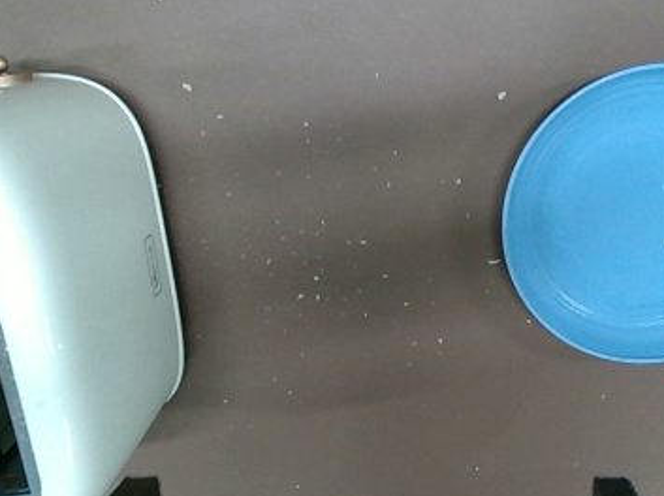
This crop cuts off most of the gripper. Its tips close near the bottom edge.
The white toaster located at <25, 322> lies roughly 23.4 cm from the fingertips.
